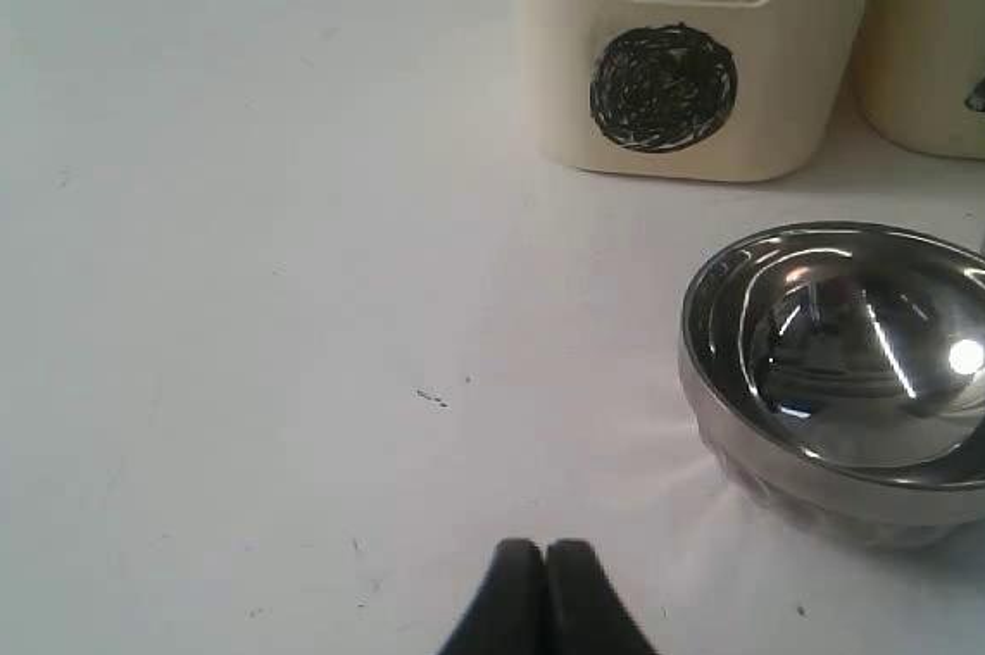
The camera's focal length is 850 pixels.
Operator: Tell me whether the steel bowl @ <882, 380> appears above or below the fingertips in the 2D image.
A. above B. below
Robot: A
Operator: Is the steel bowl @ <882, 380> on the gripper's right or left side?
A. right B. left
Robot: A
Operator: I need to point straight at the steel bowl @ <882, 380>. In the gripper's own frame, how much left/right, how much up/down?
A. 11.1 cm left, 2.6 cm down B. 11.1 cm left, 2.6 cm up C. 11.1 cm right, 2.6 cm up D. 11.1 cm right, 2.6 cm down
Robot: D
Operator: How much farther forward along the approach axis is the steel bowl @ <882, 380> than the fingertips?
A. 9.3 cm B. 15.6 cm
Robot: B
